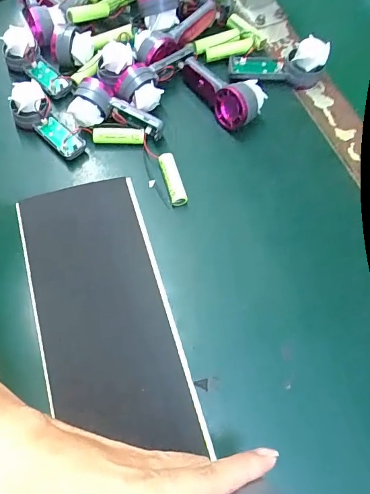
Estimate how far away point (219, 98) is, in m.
0.370
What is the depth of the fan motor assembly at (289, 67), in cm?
39.6
